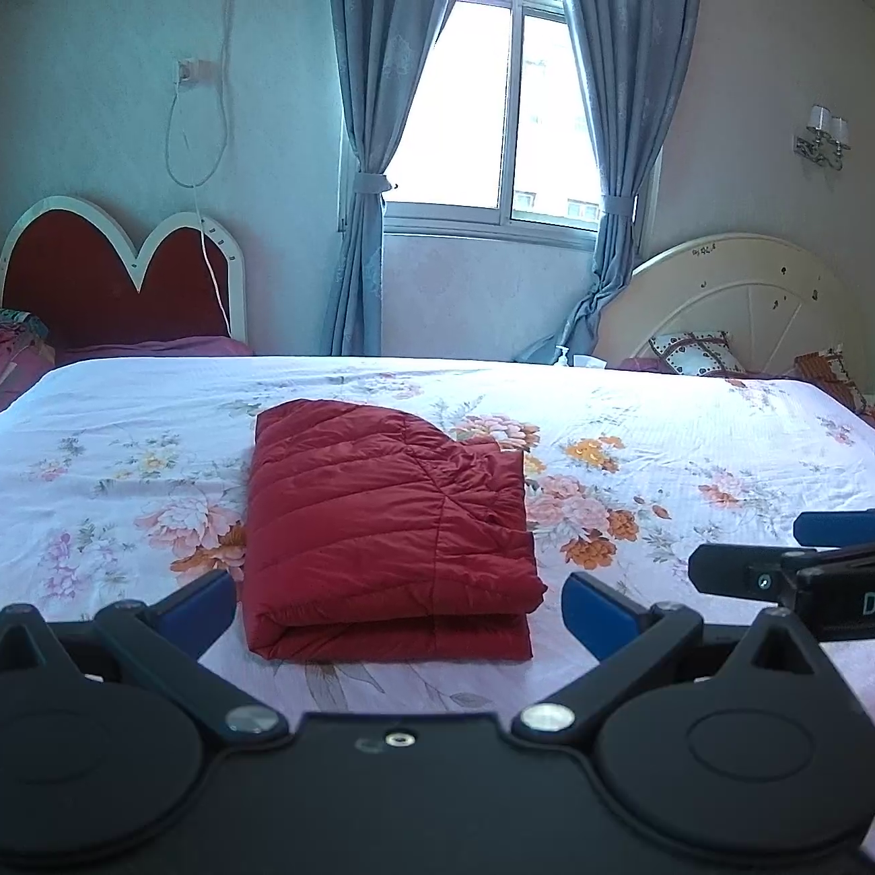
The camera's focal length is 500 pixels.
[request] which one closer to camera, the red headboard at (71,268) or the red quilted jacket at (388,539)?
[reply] the red quilted jacket
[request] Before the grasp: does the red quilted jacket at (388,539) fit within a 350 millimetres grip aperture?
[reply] yep
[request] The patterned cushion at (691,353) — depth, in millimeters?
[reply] 1581 millimetres
